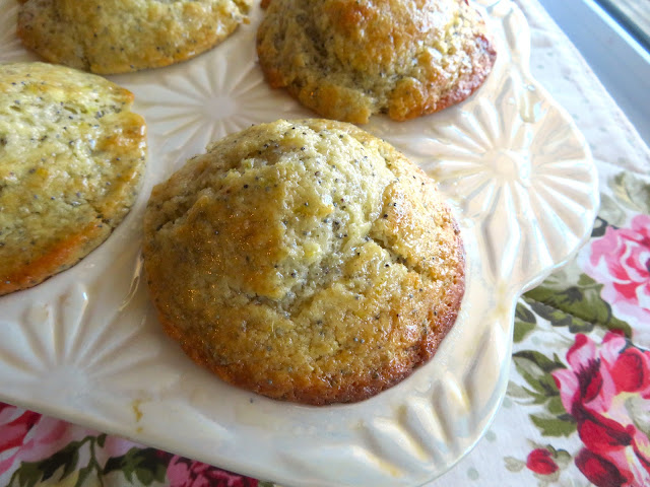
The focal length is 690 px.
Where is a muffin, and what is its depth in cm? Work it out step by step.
Pixel: (305, 263)
Opposite edges: (146, 229), (460, 293)
Size in the image = √((460 - 146)² + (293 - 229)²) = 320 px
Real size ≈ 7.3 cm
Depth = focal length · real size / size in the image = 690 · 7.3 / 320 = 15.7 cm
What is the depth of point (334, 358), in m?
0.155
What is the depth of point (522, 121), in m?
0.201
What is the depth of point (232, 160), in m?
0.168
